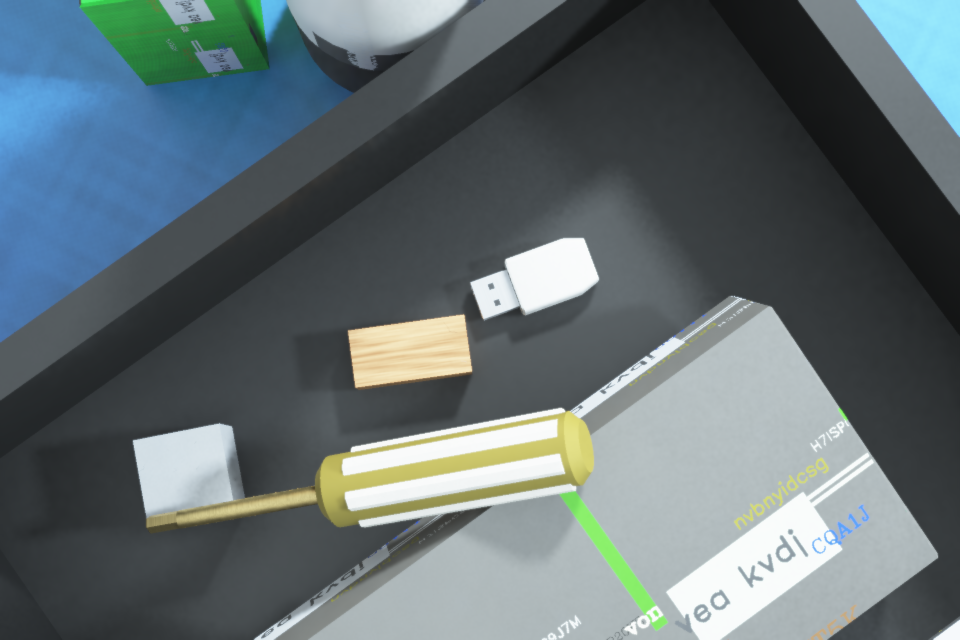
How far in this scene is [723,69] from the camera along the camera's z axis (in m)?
0.539

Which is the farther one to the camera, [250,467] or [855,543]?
[250,467]

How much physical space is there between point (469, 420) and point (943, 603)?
15.3 centimetres

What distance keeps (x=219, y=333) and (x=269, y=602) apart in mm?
83

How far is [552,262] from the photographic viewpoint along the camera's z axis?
0.524 m

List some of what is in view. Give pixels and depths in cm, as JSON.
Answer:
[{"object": "screwdriver", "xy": [427, 474], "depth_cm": 46.3}, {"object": "USB stick", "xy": [537, 279], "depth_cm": 52.3}]

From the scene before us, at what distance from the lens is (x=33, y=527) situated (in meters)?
0.527

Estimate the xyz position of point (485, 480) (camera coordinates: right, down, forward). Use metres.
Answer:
(0.001, 0.042, 0.458)

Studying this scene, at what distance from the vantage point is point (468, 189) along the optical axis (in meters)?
0.536

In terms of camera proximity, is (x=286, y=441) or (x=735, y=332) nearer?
(x=735, y=332)

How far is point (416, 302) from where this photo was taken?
53.3 cm

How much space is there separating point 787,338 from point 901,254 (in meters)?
0.075

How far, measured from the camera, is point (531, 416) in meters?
0.465

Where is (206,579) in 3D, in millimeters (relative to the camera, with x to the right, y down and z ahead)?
(-83, 78, 525)

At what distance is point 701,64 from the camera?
539 millimetres

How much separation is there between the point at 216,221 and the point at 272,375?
0.081 metres

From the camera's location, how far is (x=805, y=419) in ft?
1.570
